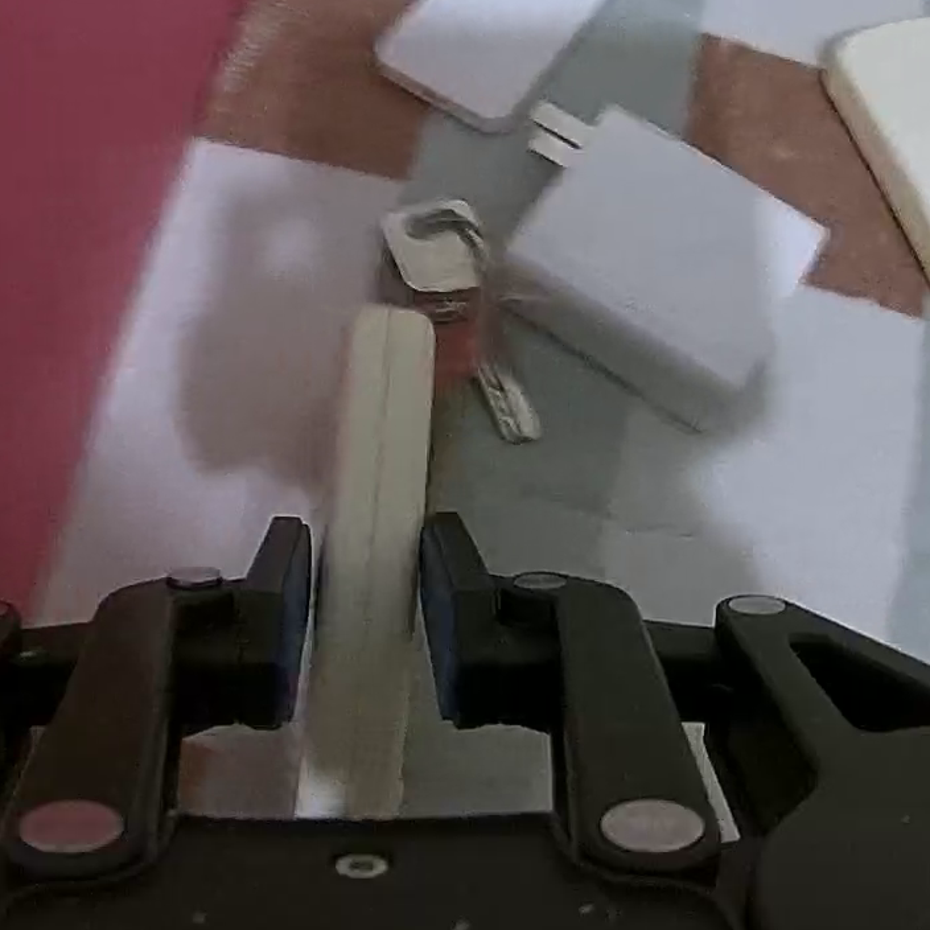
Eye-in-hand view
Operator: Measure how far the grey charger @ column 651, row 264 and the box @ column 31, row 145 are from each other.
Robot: The estimated distance from the box @ column 31, row 145 to the grey charger @ column 651, row 264 is 12 cm.
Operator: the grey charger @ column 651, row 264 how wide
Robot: The width of the grey charger @ column 651, row 264 is 5 cm.
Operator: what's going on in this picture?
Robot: a black robot gripper has its two jaws on either side of a slim off-white object, with a white plug-in adapter, a bundled cable and other pale items lying on a patchwork-coloured surface.
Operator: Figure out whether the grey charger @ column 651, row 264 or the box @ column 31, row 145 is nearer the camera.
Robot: Looking at the box @ column 31, row 145 and the grey charger @ column 651, row 264, the camera sits closer to the box.
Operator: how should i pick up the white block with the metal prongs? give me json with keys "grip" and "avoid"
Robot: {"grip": "hold it by the flat sides of the white body", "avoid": "squeezing or bending the prongs"}
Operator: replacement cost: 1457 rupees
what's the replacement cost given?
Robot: 1457 rupees
